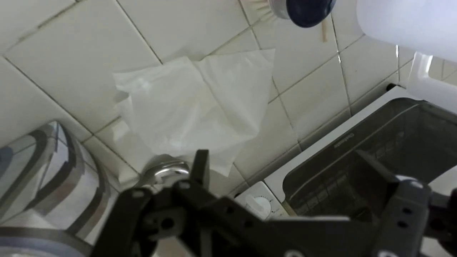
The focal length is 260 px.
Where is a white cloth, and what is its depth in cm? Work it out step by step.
Position in the image: (192, 107)
Opposite edges: (126, 123), (266, 110)
Span in the image = sqrt((266 - 126)^2 + (123 - 110)^2) = 141 px
Real span ≈ 18.1 cm
Distance = focal length * real span / span in the image = 260 * 18.1 / 141 = 33.4 cm
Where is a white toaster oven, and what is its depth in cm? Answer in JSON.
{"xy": [335, 161], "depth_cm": 39.9}
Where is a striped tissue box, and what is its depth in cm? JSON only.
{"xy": [61, 178], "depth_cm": 22.0}
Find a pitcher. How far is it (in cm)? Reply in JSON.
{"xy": [410, 25], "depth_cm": 29.9}
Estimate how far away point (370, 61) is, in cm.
42.2
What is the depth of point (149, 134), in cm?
32.2
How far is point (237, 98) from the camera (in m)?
0.343
